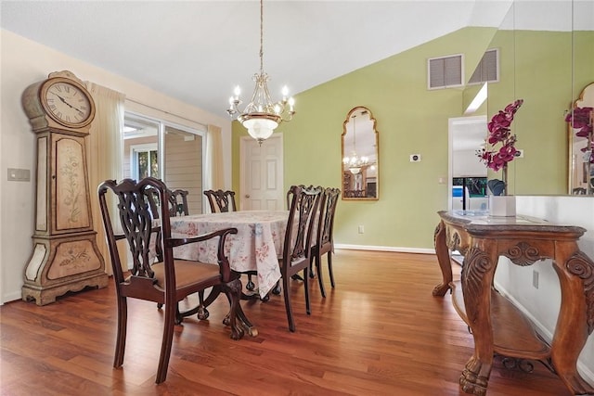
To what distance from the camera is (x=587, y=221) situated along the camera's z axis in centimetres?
136

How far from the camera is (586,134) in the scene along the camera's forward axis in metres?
1.41

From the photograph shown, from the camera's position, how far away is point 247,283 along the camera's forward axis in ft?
9.37

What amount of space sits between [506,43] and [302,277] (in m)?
3.10

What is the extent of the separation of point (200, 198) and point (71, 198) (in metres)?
2.19

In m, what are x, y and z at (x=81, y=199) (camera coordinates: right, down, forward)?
(-2.05, 0.02, 2.72)

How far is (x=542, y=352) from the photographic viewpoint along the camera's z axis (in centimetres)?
132

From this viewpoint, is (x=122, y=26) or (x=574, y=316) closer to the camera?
(x=574, y=316)

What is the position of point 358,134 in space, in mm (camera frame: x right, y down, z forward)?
(1004, -1041, 4656)

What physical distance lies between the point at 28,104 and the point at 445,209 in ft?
16.4

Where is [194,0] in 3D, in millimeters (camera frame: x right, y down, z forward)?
(-974, -1877, 2719)

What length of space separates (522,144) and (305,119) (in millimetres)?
3347

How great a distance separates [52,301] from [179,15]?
9.40ft

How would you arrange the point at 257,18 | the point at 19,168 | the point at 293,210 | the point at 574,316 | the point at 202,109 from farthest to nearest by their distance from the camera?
the point at 202,109
the point at 257,18
the point at 19,168
the point at 293,210
the point at 574,316

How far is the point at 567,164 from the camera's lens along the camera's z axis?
5.17ft

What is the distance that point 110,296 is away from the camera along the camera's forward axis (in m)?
2.62

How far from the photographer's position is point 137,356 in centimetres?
162

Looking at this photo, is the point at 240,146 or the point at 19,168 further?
the point at 240,146

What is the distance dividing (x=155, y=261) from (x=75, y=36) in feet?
7.53

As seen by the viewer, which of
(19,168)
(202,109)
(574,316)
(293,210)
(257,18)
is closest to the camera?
(574,316)

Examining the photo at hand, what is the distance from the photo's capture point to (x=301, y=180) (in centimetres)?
507

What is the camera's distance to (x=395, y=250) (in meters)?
4.48

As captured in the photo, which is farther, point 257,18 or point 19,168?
point 257,18
